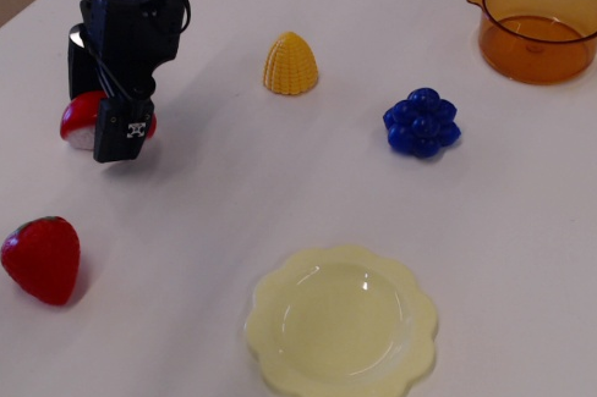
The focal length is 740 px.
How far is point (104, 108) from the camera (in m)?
0.427
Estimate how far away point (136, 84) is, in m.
0.419
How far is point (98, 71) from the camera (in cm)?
46.0
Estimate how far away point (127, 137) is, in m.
0.454
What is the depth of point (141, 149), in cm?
45.9
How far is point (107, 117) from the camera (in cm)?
42.6
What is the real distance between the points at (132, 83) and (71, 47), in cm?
7.7
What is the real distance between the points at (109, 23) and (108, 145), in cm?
7.4
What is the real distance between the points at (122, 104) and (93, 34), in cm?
4.7
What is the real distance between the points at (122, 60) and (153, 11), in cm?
3.5
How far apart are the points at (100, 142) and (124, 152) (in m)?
0.019
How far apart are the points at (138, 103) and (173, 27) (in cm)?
5.2
